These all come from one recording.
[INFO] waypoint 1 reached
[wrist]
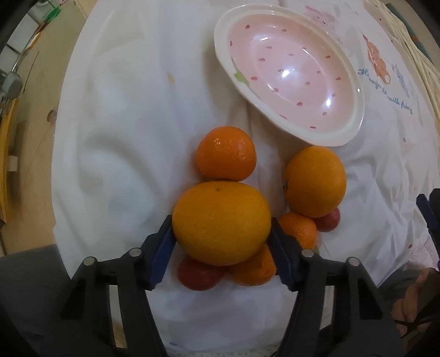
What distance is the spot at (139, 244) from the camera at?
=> 4 in.
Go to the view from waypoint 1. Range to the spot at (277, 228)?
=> 4 in.
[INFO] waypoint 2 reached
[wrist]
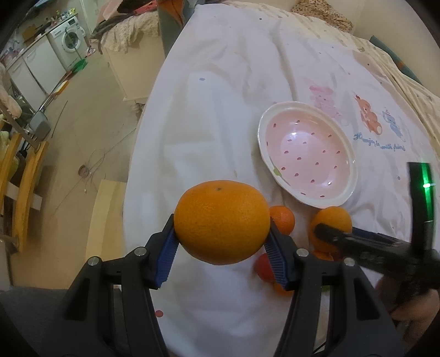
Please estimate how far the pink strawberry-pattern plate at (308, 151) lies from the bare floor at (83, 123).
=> 54 in.
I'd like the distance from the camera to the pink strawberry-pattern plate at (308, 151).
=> 11 in.
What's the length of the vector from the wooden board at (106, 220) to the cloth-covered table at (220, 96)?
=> 23 in.
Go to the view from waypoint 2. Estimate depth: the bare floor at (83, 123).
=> 35 in.
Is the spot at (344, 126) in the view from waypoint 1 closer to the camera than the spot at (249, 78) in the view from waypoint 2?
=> Yep.
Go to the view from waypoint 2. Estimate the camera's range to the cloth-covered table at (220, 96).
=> 10 in.
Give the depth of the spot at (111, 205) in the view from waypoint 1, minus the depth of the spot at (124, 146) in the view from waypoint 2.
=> -28 in.
